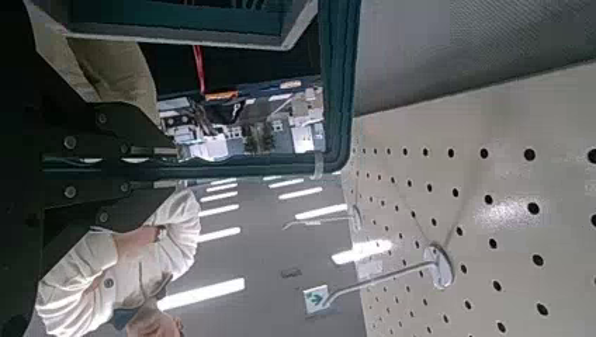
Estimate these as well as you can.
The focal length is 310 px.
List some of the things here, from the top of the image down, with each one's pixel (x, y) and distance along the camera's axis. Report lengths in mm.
white perforated pegboard: [502, 177], 174 mm
fluorescent ceiling light: [228, 208], 4818 mm
metal pegboard hook: [353, 215], 424 mm
fluorescent ceiling light: [232, 230], 4188 mm
fluorescent ceiling light: [360, 252], 431 mm
metal pegboard hook: [436, 260], 248 mm
fluorescent ceiling light: [204, 294], 3185 mm

